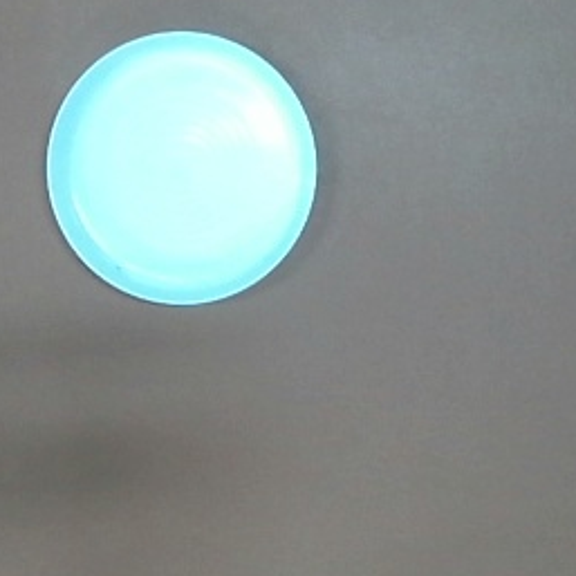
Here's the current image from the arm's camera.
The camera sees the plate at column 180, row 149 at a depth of 61.1 centimetres.
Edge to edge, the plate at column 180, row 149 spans 18.7 centimetres.
